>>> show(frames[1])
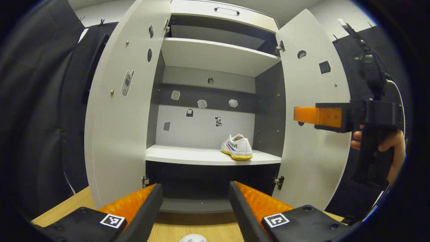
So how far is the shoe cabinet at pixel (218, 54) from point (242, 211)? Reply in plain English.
The vector from the shoe cabinet at pixel (218, 54) to point (242, 211) has a length of 22.7 in.
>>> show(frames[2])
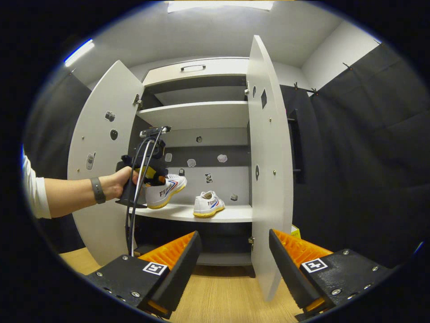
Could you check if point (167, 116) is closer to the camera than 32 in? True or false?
true
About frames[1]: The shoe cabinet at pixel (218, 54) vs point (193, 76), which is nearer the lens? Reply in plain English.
From the camera's viewpoint, the closer of the shoe cabinet at pixel (218, 54) and point (193, 76) is the shoe cabinet at pixel (218, 54).
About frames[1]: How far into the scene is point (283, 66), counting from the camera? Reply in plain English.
Relative to the camera, point (283, 66) sits at a depth of 19.0 in.
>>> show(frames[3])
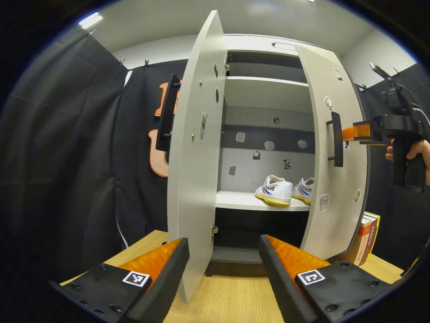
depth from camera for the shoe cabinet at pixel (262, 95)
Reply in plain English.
The shoe cabinet at pixel (262, 95) is at a depth of 21.3 in.
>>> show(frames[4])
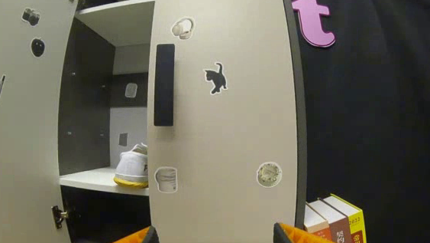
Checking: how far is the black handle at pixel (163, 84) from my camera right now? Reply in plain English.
The camera is separated from the black handle at pixel (163, 84) by 15.0 in.
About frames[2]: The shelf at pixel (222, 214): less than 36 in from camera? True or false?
true
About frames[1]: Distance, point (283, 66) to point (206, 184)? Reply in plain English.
The actual distance between point (283, 66) and point (206, 184) is close to 25.2 in.
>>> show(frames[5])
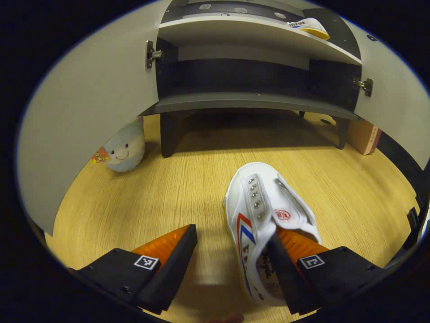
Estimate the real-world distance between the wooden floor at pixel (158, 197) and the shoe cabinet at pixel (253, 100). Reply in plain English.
The direct distance between the wooden floor at pixel (158, 197) and the shoe cabinet at pixel (253, 100) works out to 9.3 in.
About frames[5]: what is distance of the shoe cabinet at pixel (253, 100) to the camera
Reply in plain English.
The distance from the camera to the shoe cabinet at pixel (253, 100) comes out to 8.5 in.
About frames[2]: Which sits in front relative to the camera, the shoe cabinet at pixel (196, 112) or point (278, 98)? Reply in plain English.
When the shoe cabinet at pixel (196, 112) and point (278, 98) are compared by distance to the camera, the closer is point (278, 98).
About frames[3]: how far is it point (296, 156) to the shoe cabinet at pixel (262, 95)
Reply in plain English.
The Euclidean distance from point (296, 156) to the shoe cabinet at pixel (262, 95) measures 13.7 in.
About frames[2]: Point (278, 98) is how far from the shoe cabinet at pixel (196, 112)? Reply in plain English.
The Euclidean distance from the shoe cabinet at pixel (196, 112) to point (278, 98) measures 17.4 in.
